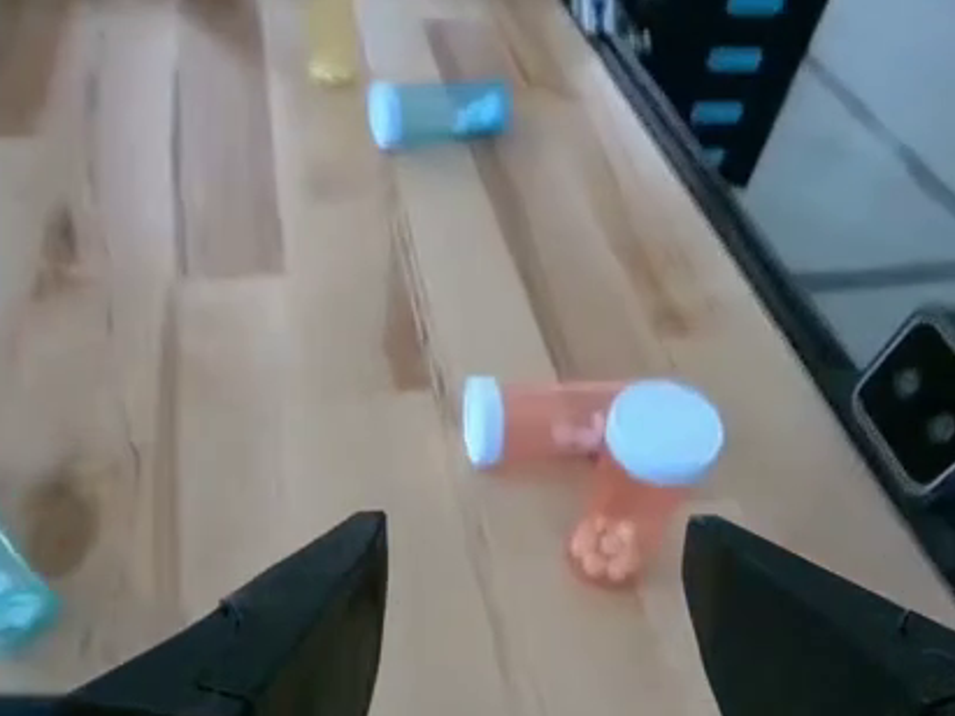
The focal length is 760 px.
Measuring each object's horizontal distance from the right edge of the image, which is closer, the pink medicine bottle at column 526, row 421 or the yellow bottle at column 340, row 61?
The pink medicine bottle
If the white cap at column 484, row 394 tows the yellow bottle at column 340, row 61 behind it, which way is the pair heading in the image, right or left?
Right
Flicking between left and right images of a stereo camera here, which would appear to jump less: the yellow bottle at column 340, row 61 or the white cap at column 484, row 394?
The yellow bottle
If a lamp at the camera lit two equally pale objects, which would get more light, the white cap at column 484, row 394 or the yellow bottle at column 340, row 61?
The white cap
